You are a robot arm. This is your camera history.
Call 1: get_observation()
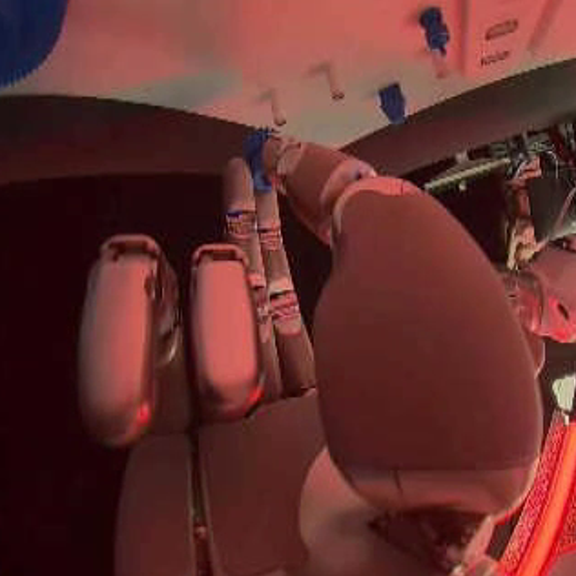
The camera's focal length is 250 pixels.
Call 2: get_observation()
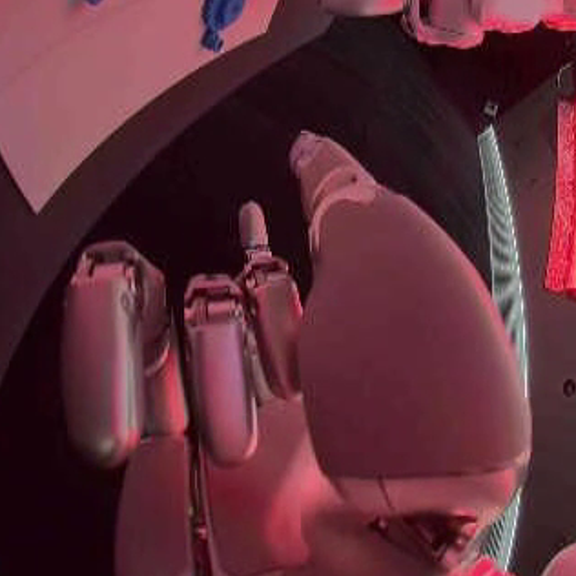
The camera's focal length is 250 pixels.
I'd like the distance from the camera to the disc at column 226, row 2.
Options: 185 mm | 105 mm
185 mm
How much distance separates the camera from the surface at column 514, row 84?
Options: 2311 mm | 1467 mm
1467 mm
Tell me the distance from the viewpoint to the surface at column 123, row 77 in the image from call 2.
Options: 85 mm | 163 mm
163 mm
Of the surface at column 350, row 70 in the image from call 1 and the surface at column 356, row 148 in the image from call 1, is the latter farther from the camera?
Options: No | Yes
Yes
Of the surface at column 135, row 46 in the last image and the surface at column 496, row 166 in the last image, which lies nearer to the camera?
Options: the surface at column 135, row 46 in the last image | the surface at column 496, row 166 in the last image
the surface at column 135, row 46 in the last image
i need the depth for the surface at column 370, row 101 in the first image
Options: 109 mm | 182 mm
182 mm
